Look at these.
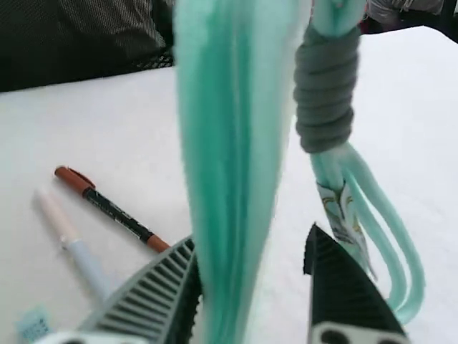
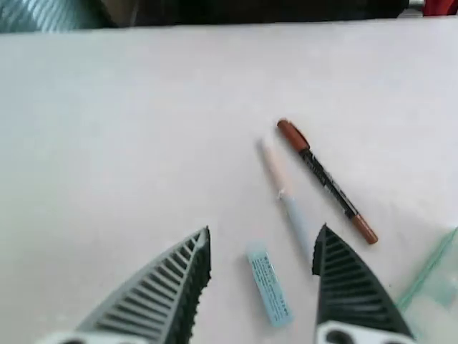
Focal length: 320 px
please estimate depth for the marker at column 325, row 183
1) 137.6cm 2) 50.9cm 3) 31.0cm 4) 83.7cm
3)
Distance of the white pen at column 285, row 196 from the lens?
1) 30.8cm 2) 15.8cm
1)
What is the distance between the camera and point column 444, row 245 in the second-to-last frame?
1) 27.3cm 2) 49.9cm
1)
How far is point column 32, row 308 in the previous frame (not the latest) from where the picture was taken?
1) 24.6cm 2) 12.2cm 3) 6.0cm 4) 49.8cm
1)
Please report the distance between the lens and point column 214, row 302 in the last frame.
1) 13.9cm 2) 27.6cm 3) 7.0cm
2)
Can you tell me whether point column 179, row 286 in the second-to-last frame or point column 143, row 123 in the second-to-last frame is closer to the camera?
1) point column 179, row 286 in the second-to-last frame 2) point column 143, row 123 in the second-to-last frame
1)
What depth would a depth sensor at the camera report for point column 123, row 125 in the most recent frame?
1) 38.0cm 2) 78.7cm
1)
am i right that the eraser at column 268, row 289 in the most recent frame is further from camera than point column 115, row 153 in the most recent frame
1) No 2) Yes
1)
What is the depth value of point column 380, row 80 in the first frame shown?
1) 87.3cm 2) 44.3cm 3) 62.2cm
2)
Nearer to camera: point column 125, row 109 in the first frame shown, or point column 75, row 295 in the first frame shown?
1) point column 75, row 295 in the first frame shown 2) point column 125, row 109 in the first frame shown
1)
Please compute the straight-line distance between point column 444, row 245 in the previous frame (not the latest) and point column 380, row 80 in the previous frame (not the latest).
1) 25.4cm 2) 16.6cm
1)
